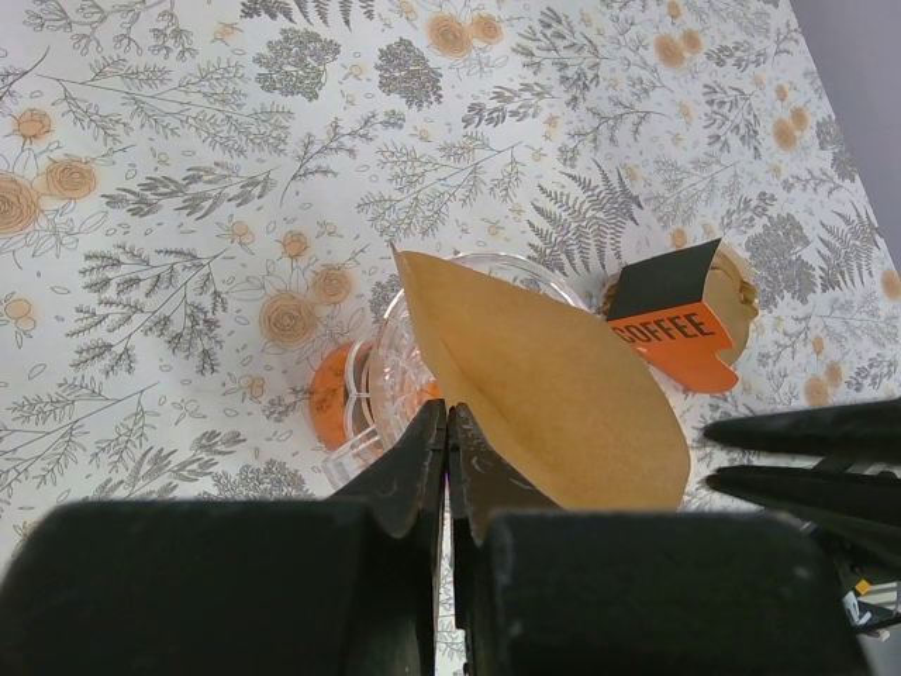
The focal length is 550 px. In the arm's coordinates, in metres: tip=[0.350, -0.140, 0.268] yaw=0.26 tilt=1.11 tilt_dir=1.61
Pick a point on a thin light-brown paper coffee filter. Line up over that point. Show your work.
Thin light-brown paper coffee filter: pixel (565, 400)
Going straight down, the gripper lands at: (304, 436)
Error right in the picture ≈ 0.034 m
Error up in the picture ≈ 0.004 m
Picture right, in the arm's axes = (cos(yaw), sin(yaw)) = (cos(0.26), sin(0.26)) = (0.966, 0.257)
Picture up, in the arm's axes = (-sin(yaw), cos(yaw)) = (-0.257, 0.966)
Move = error right * picture right + error up * picture up = 0.034 * (0.966, 0.257) + 0.004 * (-0.257, 0.966) = (0.032, 0.013) m
New position = tip + move = (0.350, -0.140) + (0.032, 0.013) = (0.382, -0.127) m
Distance to move = sqrt(0.032^2 + 0.013^2) = 0.035 m
Already lined up (within 0.02 m)? 0.035 >= 0.02, so no
